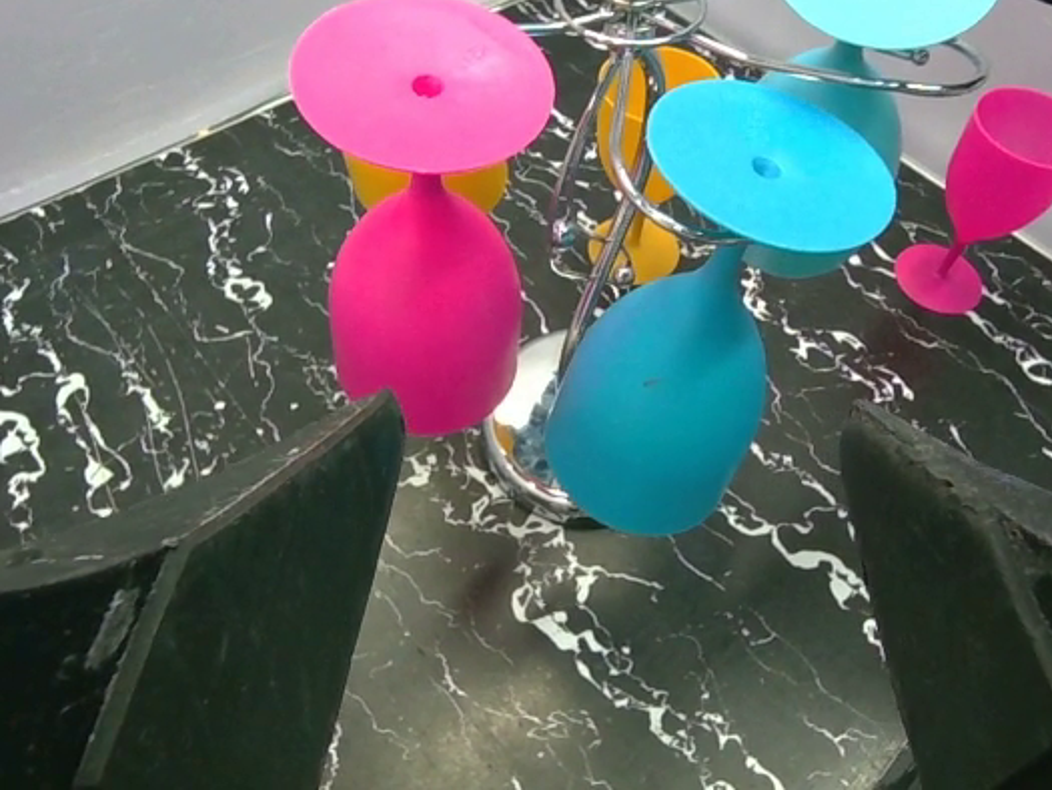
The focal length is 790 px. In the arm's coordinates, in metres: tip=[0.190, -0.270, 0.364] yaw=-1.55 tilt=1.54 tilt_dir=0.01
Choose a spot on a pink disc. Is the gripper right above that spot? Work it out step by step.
Pink disc: at (411, 79)
Where the gripper would land: (547, 749)
Error right in the picture ≈ -0.061 m
Error up in the picture ≈ 0.119 m
Picture right, in the arm's axes = (cos(yaw), sin(yaw)) = (cos(-1.55), sin(-1.55)) = (0.021, -1.000)
Picture up, in the arm's axes = (-sin(yaw), cos(yaw)) = (1.000, 0.021)
Move = error right × picture right + error up × picture up = -0.061 × (0.021, -1.000) + 0.119 × (1.000, 0.021) = (0.118, 0.063) m
Goal = tip + move = (0.190, -0.270) + (0.118, 0.063) = (0.308, -0.207) m
Length of the move = √(0.118² + 0.063²) = 0.134 m
Lined up (within 0.02 m)? 0.134 ≥ 0.02, so no
